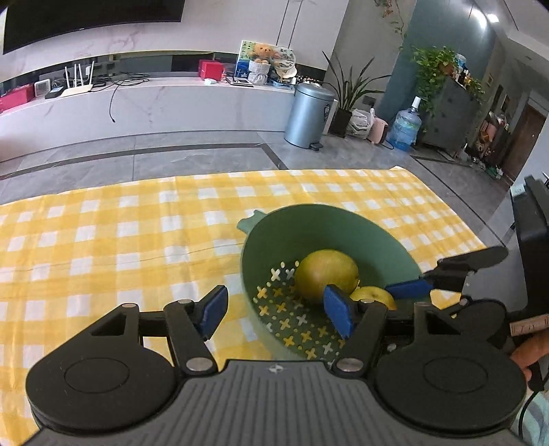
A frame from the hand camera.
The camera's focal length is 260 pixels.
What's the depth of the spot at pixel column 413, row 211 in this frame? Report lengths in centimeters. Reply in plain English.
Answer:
The spot at pixel column 413, row 211 sits 52.0 cm from the camera.
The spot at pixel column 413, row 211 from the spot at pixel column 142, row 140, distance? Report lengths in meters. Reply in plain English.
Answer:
Going straight from the spot at pixel column 413, row 211 to the spot at pixel column 142, row 140 covers 1.400 m.
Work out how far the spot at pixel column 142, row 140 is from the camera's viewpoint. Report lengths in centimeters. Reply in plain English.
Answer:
The spot at pixel column 142, row 140 lies at roughly 127.2 cm from the camera.
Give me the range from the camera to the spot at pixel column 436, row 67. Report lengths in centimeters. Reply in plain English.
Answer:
The spot at pixel column 436, row 67 lies at roughly 186.1 cm from the camera.
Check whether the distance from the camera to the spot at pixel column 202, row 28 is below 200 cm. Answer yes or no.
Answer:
Yes.
